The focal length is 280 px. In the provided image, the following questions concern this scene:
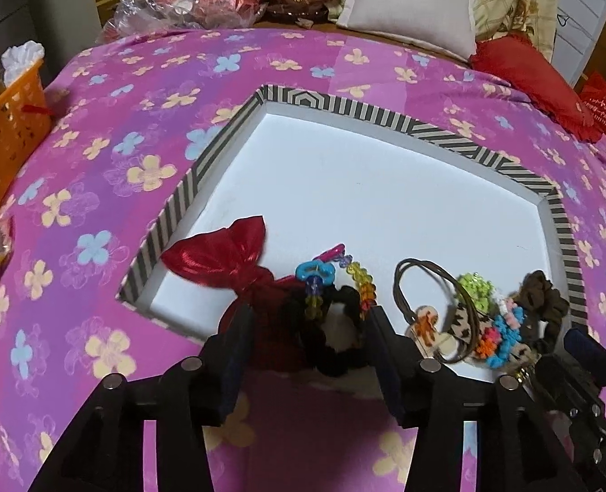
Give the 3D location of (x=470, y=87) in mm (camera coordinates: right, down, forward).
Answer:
(257, -245, 318)

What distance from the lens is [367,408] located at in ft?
0.46

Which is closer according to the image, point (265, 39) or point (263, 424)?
point (263, 424)

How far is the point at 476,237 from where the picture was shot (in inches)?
7.92

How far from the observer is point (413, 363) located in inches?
3.10

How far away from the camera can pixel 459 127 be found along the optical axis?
289 mm

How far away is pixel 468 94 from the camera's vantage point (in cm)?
32.1

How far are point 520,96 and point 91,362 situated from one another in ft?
2.47

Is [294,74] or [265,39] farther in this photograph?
[265,39]

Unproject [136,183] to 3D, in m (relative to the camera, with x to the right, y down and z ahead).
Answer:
(-0.148, -0.056, 0.211)

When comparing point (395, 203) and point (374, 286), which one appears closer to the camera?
point (374, 286)

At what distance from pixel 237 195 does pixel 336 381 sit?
148 millimetres

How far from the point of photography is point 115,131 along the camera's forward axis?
25.3 centimetres

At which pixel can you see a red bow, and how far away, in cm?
[223,254], 15.9 cm

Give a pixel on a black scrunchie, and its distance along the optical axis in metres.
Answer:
(335,358), 0.119 metres

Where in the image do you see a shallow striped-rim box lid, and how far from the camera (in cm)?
(187, 187), 17.1 cm

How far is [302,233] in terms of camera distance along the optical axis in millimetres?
193

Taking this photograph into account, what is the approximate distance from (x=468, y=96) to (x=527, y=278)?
30.2 cm

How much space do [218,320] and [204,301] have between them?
1.6cm

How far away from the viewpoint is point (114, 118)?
266 mm
